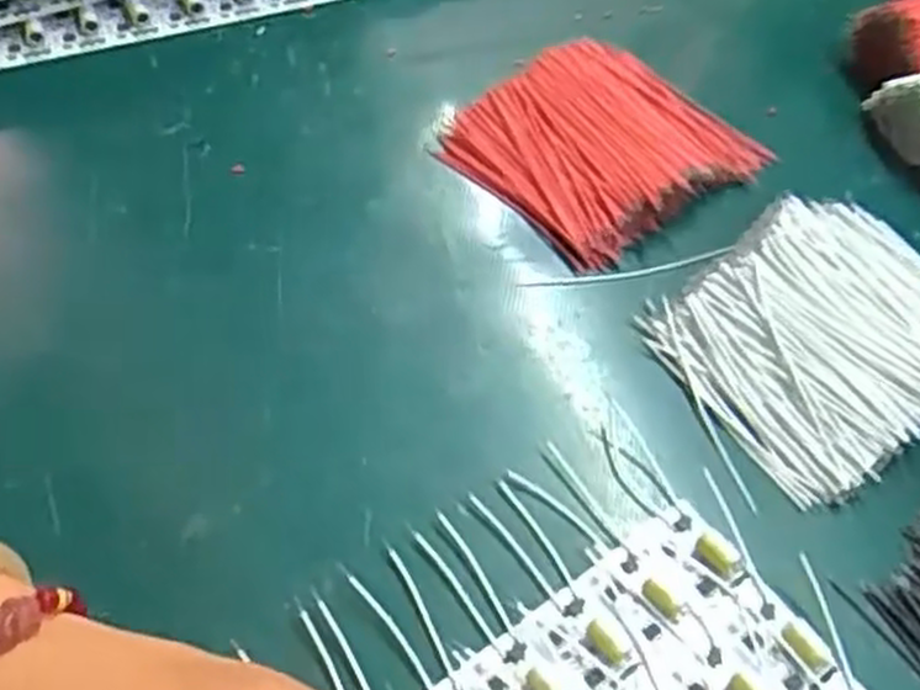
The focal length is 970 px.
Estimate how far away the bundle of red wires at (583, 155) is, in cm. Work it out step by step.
Opposite edges: (433, 153), (775, 159)
Physical size ≈ 13.5 cm
Apparent size = √((775 − 433)² + (159 − 153)²) = 342 px
Depth = focal length × physical size / apparent size = 970 × 13.5 / 342 = 38.3 cm
